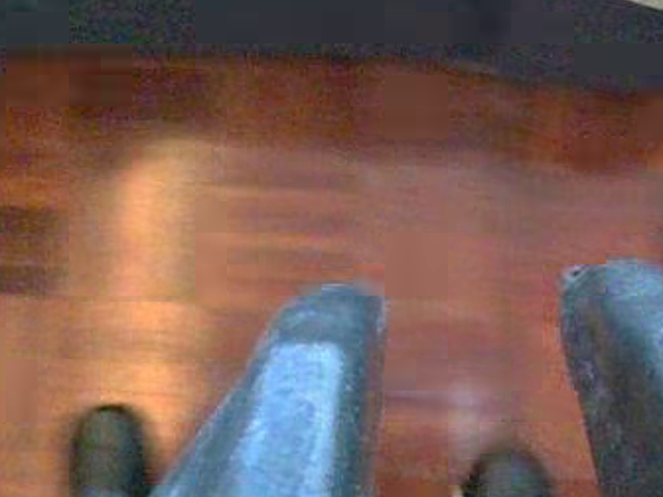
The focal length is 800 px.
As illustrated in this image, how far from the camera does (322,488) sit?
6.1 cm

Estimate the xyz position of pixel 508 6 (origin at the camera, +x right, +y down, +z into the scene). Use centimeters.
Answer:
(12.3, -17.0, 54.4)

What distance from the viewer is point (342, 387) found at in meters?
0.070

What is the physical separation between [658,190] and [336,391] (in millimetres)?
675

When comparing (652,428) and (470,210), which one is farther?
(470,210)

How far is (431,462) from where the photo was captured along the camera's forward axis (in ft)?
2.226

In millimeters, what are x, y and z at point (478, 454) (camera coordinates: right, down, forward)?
(127, 179, 673)

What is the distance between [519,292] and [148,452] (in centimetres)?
34.6

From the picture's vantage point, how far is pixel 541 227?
684 mm

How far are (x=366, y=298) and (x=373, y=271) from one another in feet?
2.006

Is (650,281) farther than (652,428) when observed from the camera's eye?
Yes

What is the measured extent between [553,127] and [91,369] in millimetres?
460

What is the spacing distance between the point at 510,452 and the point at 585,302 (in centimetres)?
61.0

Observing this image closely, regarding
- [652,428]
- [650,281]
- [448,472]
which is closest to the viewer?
[652,428]

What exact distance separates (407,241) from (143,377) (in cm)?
25.9

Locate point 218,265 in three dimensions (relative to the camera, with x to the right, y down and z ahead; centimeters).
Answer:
(-9.9, 1.5, 72.1)

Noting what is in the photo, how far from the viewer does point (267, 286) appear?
2.338ft

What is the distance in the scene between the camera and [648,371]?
0.226ft

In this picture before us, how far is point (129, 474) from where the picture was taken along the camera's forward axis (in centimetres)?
67.4

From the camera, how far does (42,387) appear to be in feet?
2.391

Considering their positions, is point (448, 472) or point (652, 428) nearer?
point (652, 428)

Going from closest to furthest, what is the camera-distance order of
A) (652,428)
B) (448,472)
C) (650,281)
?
(652,428) < (650,281) < (448,472)

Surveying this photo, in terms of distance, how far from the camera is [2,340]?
74.0 centimetres
